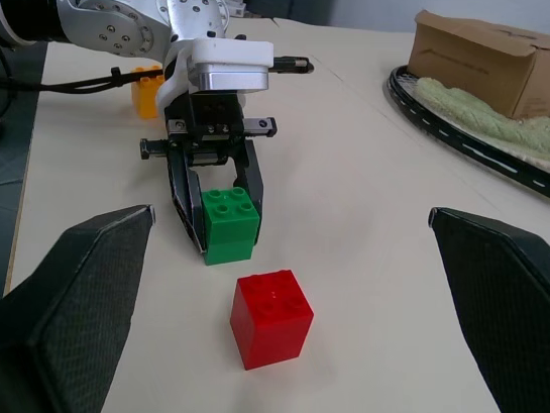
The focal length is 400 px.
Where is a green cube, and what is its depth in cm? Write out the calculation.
Pixel: (231, 219)
Opposite edges: (230, 190), (233, 261)
Size in pixels = sqrt((233 - 230)**2 + (261 - 190)**2) = 71 px
Physical size ~ 4.4 cm
Depth = focal length * physical size / size in pixels = 400 * 4.4 / 71 = 24.8 cm
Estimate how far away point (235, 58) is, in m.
0.22
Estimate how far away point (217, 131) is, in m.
0.26
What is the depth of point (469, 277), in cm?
8.2
